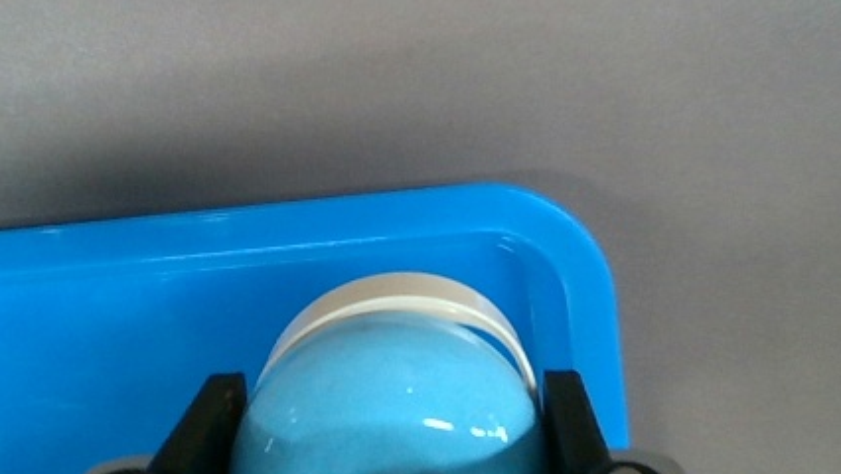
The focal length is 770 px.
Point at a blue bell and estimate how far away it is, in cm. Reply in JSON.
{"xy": [393, 447], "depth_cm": 11.8}
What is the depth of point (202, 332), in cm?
25.9
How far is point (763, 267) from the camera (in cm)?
24.3
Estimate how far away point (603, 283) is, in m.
0.217
